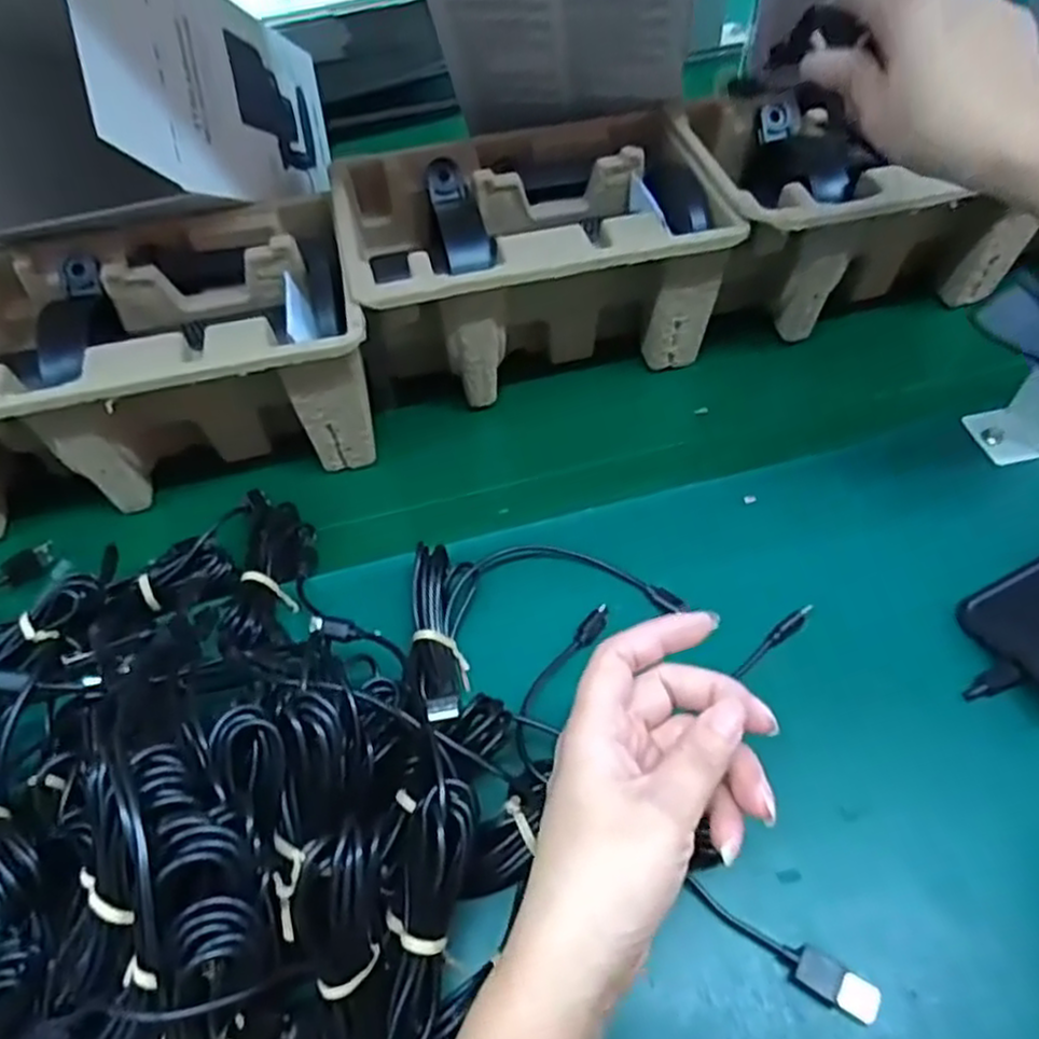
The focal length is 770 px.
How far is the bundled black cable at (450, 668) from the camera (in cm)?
39.9
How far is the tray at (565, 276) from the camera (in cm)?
49.5
